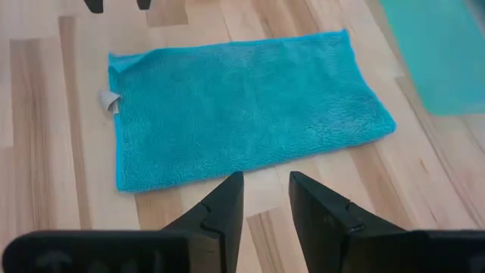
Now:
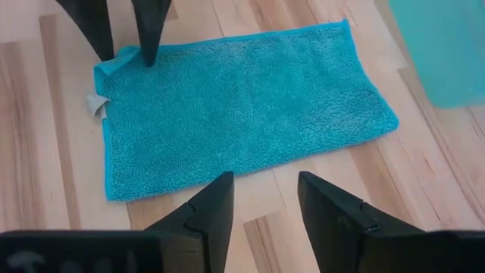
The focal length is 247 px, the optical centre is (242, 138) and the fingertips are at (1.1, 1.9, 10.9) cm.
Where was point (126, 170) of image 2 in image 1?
[136, 162]
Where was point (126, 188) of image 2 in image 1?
[136, 179]
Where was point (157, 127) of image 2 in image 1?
[166, 123]
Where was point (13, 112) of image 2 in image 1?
[30, 105]
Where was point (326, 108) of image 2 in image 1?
[327, 110]
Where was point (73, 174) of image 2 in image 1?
[84, 164]
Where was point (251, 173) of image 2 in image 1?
[255, 169]
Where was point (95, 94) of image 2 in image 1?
[109, 91]
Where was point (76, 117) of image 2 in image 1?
[89, 110]
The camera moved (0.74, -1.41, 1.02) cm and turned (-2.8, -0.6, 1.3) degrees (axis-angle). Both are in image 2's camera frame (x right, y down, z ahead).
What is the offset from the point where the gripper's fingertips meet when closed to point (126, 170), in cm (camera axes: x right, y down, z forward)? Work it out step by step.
Match in image 1: (136, 162)
Lens distortion: small
Without the rotation = (136, 162) rotated by (2.8, 0.6, -1.3) degrees = (140, 152)
Disparity in y = 152 - 170 = -18 px
Pixels from centre = 152 - 138 = 14 px
Depth = (focal length · move down - pixels from centre · move ahead) / disparity = (247 · (-1.41) - 14 · 1.02) / (-18) = (-348.27 - 14.28) / (-18) = -362.55 / (-18) = 20.1 cm
Right of the camera ≈ -9.6 cm
Down from the camera ≈ 2.6 cm
Offset = (right, down, depth) - fingertips = (-9.6, 2.6, 20.1) - (1.1, 1.9, 10.9) = (-10.7, 0.7, 9.2) cm
If I closed now, would that point be between the fingertips? no
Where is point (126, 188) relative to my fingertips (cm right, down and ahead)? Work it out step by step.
Match in image 1: (136, 179)
Lens distortion: small
Without the rotation = (136, 179) rotated by (2.8, 0.6, -1.3) degrees = (141, 169)
Disparity in y = 169 - 188 = -19 px
Pixels from centre = 169 - 138 = 31 px
Depth = (focal length · move down - pixels from centre · move ahead) / disparity = (247 · (-1.41) - 31 · 1.02) / (-19) = (-348.27 - 31.62) / (-19) = -379.89 / (-19) = 20.0 cm
Right of the camera = (x - centre x) · depth / focal length = (126 - 242) · 20.0 / 247 = -9.4 cm
Down from the camera = (y - centre y) · depth / focal length = (188 - 138) · 20.0 / 247 = 4.0 cm
Offset = (right, down, depth) - fingertips = (-9.4, 4.0, 20.0) - (1.1, 1.9, 10.9) = (-10.5, 2.1, 9.1) cm
If I closed now, would that point be between the fingertips? no
